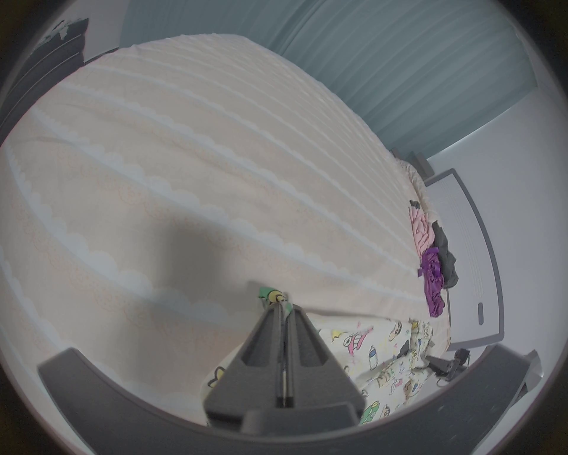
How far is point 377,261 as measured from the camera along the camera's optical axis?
256 millimetres

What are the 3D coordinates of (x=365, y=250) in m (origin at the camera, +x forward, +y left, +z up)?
(0.243, -0.141, -0.039)

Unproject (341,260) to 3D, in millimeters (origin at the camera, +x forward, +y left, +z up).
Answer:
(198, -79, -45)

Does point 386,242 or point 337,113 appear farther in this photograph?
point 337,113

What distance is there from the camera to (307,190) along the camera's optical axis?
0.690 feet

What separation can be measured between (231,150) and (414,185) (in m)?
1.35

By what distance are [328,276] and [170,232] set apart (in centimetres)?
16.8

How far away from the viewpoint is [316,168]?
0.812 feet

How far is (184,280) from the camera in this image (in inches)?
3.85

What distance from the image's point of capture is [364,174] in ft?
1.25

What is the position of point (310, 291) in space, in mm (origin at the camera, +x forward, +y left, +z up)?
(154, -28, -67)

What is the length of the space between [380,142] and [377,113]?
16.06 inches

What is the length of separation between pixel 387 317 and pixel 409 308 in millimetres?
153

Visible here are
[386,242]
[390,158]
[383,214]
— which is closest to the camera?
[386,242]

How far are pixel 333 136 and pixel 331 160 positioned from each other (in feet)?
0.45

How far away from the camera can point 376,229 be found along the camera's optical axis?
0.974 feet

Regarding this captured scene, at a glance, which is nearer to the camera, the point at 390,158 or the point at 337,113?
the point at 337,113

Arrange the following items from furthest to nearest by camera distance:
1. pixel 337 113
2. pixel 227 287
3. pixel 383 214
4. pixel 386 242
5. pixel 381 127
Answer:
pixel 381 127
pixel 337 113
pixel 383 214
pixel 386 242
pixel 227 287

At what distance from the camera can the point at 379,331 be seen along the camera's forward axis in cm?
17.3

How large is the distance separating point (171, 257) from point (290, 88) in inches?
20.92

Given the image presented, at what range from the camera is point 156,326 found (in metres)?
0.07

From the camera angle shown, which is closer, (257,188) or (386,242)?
(257,188)

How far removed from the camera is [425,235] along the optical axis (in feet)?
1.56
